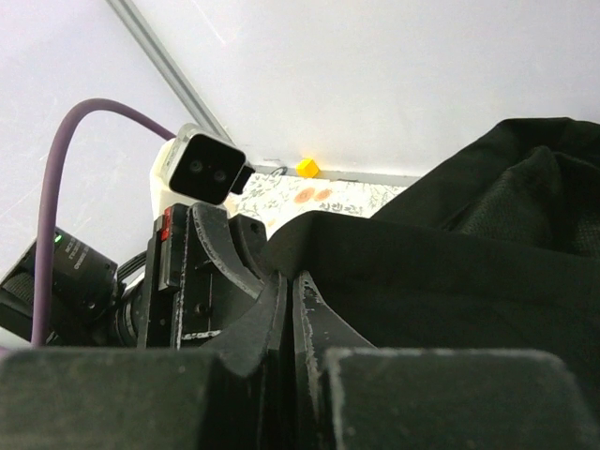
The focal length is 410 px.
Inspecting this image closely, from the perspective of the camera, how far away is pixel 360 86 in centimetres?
47.9

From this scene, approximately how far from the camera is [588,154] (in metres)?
0.279

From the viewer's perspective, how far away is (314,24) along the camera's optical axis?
1.493ft

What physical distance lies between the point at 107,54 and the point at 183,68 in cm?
13.7

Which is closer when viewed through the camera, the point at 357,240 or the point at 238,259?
the point at 357,240

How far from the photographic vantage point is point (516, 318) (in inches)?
8.53

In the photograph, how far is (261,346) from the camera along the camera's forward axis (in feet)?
0.261

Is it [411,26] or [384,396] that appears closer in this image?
[384,396]

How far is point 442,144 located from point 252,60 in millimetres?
305

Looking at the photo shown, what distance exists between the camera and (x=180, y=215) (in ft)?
0.751

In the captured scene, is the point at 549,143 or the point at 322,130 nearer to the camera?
the point at 549,143

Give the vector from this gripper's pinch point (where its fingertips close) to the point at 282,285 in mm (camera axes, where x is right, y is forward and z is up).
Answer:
(-2, -24, 1)

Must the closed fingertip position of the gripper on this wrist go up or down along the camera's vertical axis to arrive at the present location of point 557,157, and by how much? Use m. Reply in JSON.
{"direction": "up", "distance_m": 0.066}

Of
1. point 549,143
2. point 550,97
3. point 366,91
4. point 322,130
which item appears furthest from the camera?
point 322,130

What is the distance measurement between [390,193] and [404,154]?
2.17 inches

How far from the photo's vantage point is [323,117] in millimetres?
580

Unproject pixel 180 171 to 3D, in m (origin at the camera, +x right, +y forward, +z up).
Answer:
(-0.074, 0.248, 0.033)

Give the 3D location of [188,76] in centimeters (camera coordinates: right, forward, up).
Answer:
(-21.6, 78.4, 28.8)

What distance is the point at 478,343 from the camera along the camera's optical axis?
199mm

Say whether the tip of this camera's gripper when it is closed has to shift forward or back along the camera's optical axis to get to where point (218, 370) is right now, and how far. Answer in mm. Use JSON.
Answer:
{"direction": "back", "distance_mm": 114}

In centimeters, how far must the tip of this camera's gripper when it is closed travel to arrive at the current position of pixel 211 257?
7.4

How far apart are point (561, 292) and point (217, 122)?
0.745 m

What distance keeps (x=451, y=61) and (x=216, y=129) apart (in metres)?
0.578

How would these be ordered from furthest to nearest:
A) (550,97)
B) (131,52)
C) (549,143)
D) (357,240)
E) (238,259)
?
(131,52) > (550,97) > (549,143) > (238,259) > (357,240)

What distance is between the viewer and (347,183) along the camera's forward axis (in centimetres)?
58.8

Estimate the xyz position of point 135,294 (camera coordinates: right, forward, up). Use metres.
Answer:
(-0.102, 0.248, -0.043)
